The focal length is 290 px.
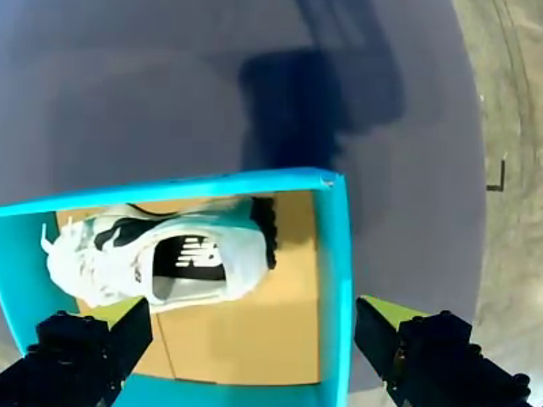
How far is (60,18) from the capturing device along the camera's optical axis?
0.959 ft

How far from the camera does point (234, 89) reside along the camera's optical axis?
0.30m

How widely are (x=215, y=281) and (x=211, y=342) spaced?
13.3cm

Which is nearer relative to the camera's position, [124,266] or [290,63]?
[124,266]

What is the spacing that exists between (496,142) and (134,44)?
1.40 metres

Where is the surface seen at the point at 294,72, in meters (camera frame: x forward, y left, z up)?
(0.298, -0.027, 0.145)

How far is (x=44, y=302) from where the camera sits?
0.28m

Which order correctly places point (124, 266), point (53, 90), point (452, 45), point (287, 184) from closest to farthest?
1. point (287, 184)
2. point (124, 266)
3. point (452, 45)
4. point (53, 90)

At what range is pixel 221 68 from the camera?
30.0cm

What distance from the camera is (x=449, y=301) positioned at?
0.33 metres

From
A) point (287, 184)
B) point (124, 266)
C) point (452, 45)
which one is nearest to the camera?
point (287, 184)

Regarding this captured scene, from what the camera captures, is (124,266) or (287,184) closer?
(287,184)

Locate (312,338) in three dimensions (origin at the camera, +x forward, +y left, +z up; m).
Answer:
(0.336, -0.053, -0.171)

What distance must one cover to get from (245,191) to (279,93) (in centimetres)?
16.9

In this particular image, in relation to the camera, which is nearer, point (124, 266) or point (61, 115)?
point (124, 266)

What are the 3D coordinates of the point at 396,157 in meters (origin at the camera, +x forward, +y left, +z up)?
(0.306, -0.144, 0.052)

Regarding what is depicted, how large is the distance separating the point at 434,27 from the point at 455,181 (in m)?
0.20

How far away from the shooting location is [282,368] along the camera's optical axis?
344 millimetres

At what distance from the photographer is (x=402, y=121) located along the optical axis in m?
0.30

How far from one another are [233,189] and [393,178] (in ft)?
0.69

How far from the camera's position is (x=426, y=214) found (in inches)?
12.34

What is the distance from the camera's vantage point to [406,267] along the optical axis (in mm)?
324

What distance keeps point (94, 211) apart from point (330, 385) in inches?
13.75
